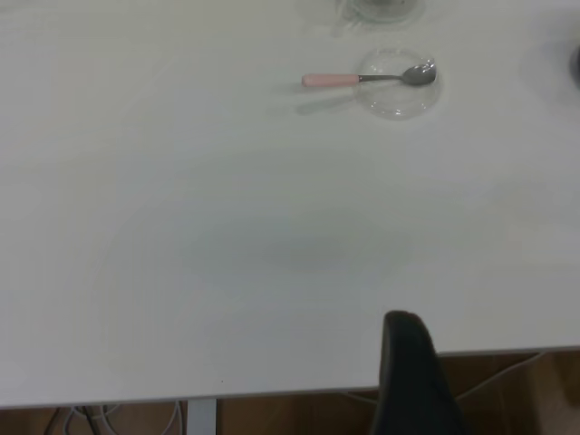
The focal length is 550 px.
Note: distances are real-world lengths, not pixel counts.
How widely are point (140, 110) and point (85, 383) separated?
26.8cm

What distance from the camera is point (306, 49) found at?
591 millimetres

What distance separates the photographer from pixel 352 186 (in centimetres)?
52.1

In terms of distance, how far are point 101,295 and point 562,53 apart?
1.681 feet

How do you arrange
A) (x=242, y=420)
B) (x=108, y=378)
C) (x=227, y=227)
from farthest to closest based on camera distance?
(x=242, y=420) > (x=227, y=227) > (x=108, y=378)

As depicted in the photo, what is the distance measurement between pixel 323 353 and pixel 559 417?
901 mm

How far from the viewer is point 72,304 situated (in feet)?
1.560

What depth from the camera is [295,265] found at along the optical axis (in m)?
0.487

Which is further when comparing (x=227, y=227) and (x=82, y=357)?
(x=227, y=227)

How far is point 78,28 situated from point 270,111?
23.7 cm

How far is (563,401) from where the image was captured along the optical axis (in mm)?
1151

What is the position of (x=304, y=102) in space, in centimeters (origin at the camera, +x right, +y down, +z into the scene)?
(0.9, -12.3, 56.3)

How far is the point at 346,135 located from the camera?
0.545 meters

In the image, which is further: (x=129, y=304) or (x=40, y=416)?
(x=40, y=416)

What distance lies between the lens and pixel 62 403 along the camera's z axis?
0.444 m

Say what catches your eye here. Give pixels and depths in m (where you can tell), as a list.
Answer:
- clear glass lid (396,101)
- pink-handled metal spoon (367,78): 0.572 m

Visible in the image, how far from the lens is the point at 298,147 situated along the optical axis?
540mm

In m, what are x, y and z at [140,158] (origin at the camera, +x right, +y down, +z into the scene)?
(-0.150, -0.064, 0.537)
